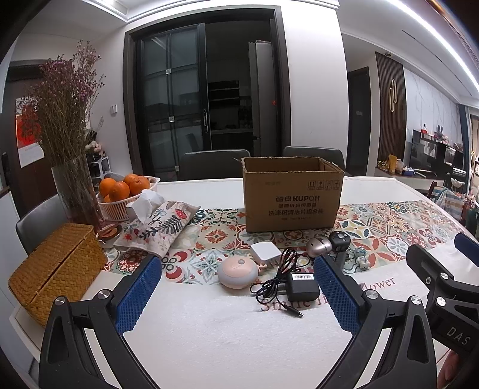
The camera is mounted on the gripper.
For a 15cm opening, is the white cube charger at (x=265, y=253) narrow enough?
Yep
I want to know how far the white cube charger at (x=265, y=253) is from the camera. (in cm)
34
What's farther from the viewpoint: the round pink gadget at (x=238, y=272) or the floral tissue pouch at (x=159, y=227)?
floral tissue pouch
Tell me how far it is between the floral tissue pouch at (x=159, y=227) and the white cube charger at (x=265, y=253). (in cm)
23
